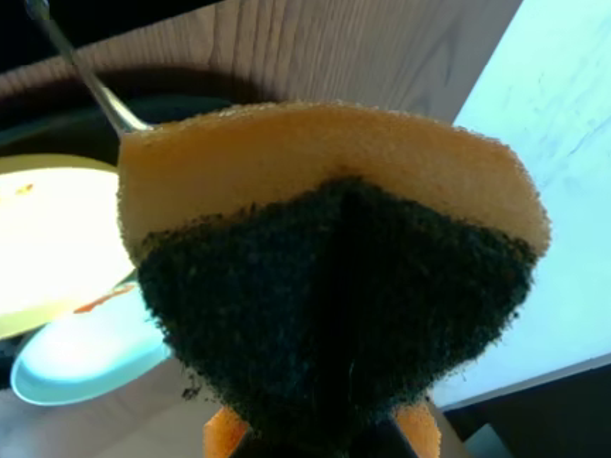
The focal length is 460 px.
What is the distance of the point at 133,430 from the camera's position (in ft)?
3.34

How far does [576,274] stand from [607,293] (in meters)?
0.04

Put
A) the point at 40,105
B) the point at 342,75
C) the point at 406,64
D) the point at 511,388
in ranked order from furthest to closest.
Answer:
the point at 511,388
the point at 406,64
the point at 342,75
the point at 40,105

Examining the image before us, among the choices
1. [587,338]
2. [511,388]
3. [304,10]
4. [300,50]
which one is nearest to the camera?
[304,10]

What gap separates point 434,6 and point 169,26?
226mm

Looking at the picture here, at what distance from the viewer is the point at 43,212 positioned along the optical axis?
29.7 cm

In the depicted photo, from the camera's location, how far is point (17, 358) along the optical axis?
40.2 centimetres

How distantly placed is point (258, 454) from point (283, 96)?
1.053ft

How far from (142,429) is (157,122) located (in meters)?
0.94

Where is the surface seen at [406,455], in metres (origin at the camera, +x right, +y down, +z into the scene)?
(0.013, 0.030, 0.060)

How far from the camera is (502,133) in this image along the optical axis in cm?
54.3

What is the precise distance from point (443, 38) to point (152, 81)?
27.5 cm

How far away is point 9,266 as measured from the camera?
32.1cm

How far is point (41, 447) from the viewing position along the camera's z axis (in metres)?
0.74

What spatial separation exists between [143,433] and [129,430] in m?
0.04

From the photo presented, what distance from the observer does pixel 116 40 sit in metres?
0.24

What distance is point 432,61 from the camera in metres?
0.44

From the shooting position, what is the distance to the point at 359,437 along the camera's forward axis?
6.5 centimetres

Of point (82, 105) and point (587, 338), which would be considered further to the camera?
point (587, 338)

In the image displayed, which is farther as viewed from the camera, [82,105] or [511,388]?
[511,388]

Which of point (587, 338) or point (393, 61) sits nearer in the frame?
point (393, 61)

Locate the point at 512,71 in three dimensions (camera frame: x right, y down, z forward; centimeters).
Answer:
(22.7, -17.2, 49.1)

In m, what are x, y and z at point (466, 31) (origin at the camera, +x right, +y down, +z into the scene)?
(0.153, -0.188, 0.429)
